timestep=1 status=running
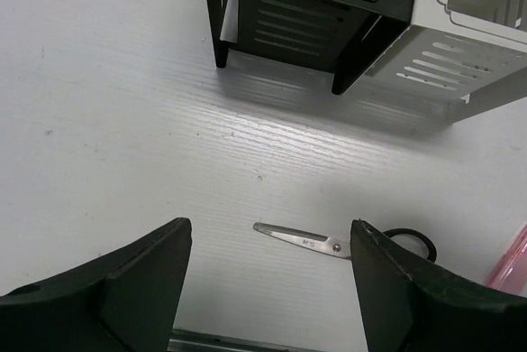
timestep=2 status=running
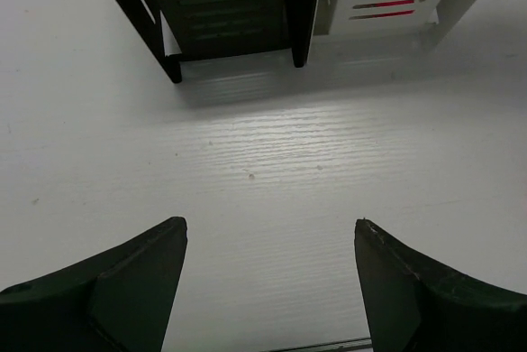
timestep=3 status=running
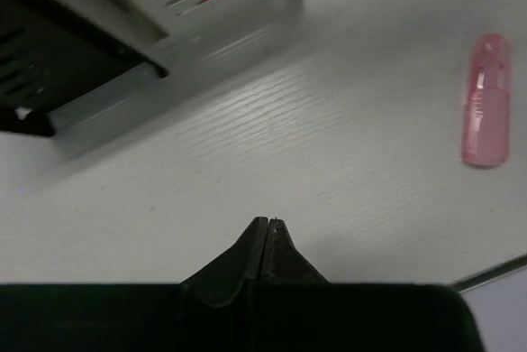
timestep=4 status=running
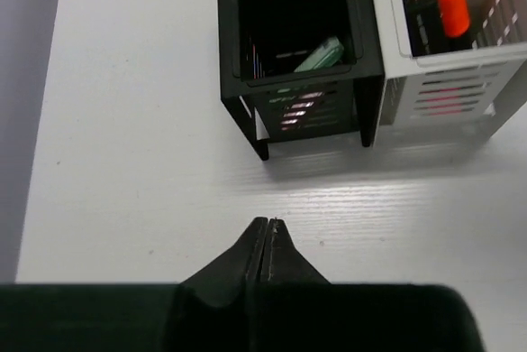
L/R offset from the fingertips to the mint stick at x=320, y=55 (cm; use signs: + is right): 4
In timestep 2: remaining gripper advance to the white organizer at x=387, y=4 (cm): 16
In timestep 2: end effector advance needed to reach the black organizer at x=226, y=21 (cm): 15
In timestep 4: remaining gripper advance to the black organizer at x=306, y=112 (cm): 14
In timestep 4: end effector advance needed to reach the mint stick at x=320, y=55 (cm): 19
